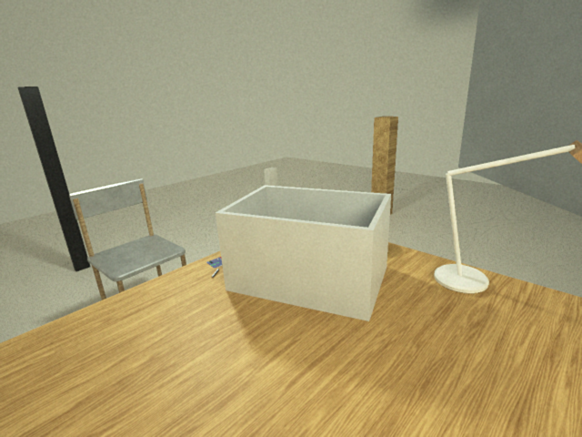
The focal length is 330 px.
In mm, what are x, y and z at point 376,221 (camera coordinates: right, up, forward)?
(183, -7, 712)

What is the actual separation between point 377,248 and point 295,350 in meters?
0.285

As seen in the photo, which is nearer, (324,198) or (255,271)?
(255,271)

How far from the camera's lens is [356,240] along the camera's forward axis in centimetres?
69.3

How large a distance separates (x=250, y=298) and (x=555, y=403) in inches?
24.48

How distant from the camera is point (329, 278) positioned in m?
0.750

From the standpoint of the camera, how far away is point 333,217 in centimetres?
96.8

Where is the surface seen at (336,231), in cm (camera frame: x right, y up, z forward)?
(9.6, -2.8, 70.3)

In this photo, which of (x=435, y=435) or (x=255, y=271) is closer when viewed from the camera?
(x=435, y=435)

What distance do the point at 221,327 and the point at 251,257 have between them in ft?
0.571

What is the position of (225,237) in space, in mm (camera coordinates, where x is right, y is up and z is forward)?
(-163, -46, 830)

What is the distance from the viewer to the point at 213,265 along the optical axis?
3.367ft

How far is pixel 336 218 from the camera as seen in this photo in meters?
0.965

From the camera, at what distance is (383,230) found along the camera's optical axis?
815 mm

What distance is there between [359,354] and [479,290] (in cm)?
37.9

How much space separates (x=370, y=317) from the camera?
29.89 inches

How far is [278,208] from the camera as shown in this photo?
3.385 ft

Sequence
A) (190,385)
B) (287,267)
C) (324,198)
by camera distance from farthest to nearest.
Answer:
1. (324,198)
2. (287,267)
3. (190,385)

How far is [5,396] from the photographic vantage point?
1.971 ft

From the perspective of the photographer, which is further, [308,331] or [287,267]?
[287,267]

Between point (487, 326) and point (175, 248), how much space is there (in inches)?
69.08

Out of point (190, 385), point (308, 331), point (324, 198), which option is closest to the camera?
point (190, 385)

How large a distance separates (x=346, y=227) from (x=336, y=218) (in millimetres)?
275
